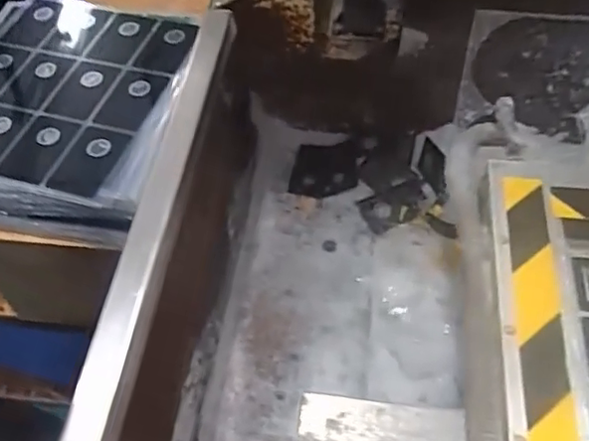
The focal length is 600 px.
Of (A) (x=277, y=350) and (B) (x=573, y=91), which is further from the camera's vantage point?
(B) (x=573, y=91)

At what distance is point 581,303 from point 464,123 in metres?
0.323

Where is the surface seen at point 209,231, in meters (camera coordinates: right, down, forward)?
(-0.110, 0.015, 0.770)

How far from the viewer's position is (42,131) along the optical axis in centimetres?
65.5

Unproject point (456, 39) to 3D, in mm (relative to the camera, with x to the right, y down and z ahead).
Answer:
(202, -227, 770)

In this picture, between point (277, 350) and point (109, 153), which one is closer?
point (109, 153)

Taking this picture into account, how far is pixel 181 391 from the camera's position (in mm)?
652

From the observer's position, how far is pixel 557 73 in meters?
0.813

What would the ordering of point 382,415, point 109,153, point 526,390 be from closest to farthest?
point 526,390, point 382,415, point 109,153

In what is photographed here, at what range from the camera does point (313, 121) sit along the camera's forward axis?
93.0 centimetres

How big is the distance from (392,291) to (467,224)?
166mm

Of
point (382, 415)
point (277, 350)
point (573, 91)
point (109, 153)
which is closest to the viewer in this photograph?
point (382, 415)

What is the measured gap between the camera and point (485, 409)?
0.524m

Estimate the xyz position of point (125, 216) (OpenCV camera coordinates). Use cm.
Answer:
(-17.2, -0.4, 60.9)

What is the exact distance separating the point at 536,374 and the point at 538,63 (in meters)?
0.457

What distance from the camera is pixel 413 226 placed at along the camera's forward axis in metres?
0.835

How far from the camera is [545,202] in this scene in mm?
616

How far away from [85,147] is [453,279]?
471mm

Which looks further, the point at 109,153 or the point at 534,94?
the point at 534,94

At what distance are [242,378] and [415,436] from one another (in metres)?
0.247

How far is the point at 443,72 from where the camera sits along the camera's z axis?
2.705 ft

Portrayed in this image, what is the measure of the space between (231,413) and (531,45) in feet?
1.939

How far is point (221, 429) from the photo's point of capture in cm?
69.0
